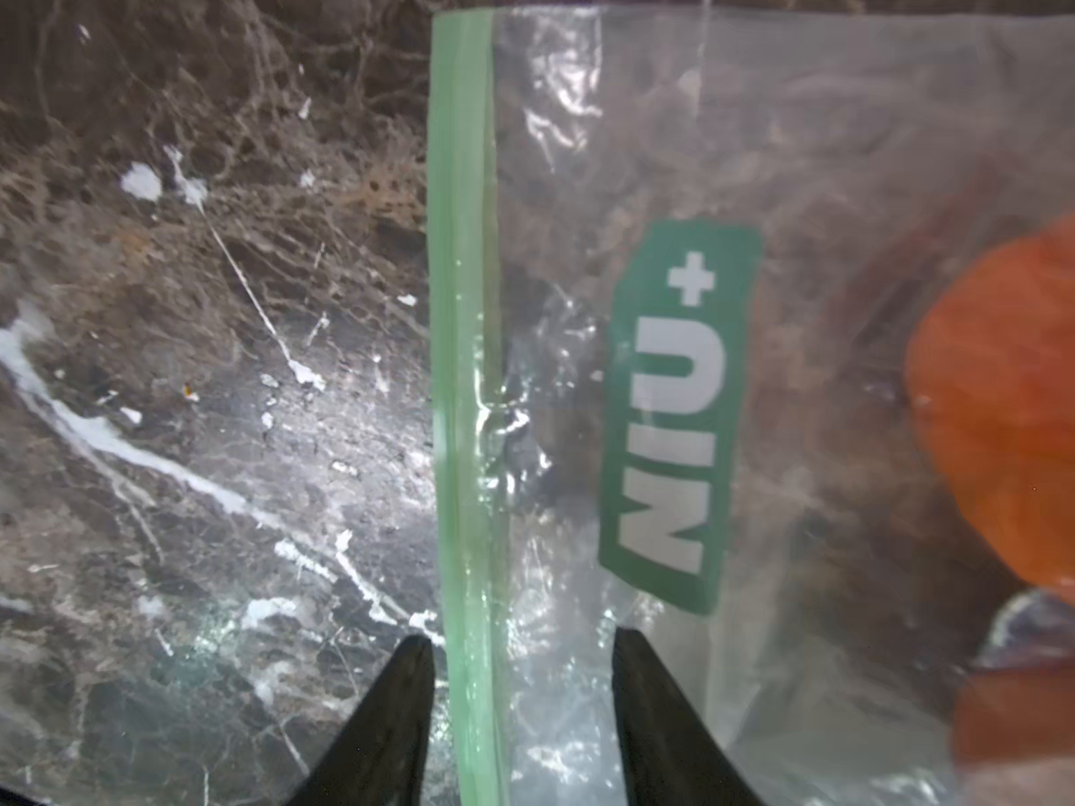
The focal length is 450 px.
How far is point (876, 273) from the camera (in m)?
0.106
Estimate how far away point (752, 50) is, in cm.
9.6
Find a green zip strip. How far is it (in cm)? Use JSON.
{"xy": [459, 558], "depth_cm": 13.0}
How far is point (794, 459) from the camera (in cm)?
11.9
